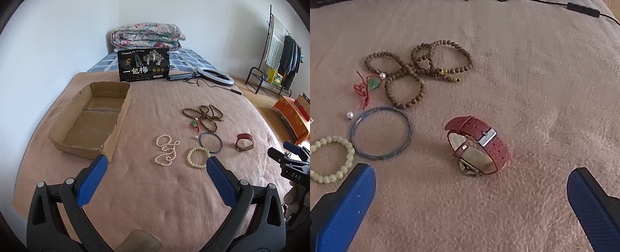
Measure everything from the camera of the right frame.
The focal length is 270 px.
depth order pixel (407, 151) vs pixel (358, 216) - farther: pixel (407, 151)
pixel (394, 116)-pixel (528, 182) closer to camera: pixel (528, 182)
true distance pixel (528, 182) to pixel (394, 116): 16.0 cm
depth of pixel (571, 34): 39.4 cm
